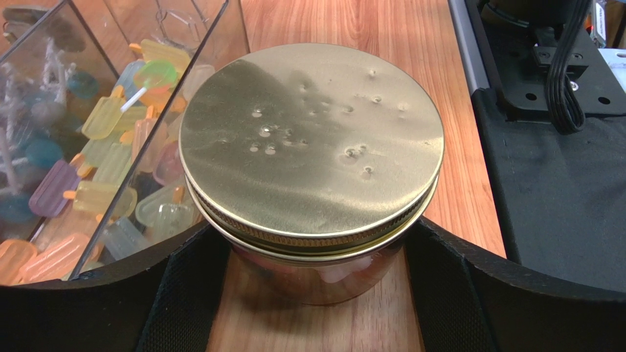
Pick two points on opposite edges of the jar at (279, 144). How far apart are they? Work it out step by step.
True span: about 7.8 cm
Edge pixels: (195, 93), (411, 224)
Span in the image = sqrt((411 - 195)^2 + (224 - 93)^2) = 253 px
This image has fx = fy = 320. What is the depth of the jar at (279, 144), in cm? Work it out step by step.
Distance from the camera = focal length * true span / span in the image = 320 * 7.8 / 253 = 9.9 cm
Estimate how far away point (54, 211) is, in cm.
15.9
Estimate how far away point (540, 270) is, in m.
0.139
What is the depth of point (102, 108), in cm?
17.8
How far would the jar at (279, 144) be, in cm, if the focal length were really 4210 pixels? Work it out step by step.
Distance from the camera = focal length * true span / span in the image = 4210 * 7.8 / 253 = 129.8 cm
